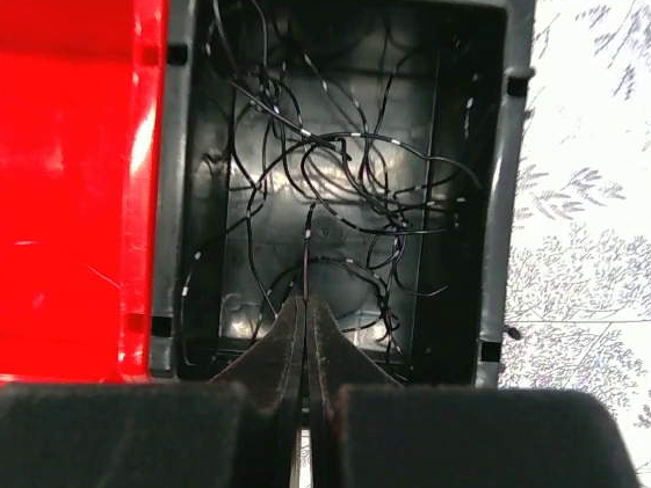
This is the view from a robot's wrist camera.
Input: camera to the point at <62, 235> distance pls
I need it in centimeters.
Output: 22.2cm.
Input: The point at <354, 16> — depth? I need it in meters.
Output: 0.164m.
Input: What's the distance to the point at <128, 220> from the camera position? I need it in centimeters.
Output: 14.8cm.
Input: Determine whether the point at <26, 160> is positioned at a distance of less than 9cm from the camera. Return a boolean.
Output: False
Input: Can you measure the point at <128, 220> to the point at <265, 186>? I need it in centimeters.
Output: 8.5cm.
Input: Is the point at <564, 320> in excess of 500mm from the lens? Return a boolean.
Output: False
